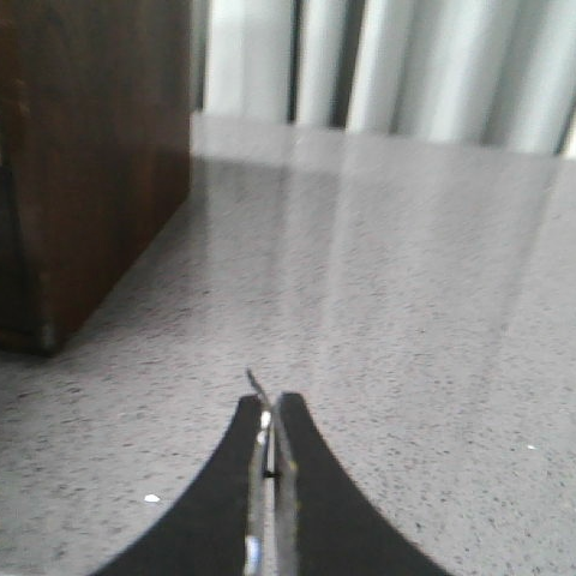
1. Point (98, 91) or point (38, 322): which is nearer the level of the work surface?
point (38, 322)
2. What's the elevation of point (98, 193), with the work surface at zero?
76 millimeters
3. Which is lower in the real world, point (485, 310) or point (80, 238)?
point (485, 310)
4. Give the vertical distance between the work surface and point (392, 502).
0 millimeters
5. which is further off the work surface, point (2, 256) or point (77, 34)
point (77, 34)
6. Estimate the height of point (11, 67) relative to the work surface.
160 millimeters
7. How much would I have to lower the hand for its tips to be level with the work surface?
133 millimeters
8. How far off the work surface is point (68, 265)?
50 millimeters
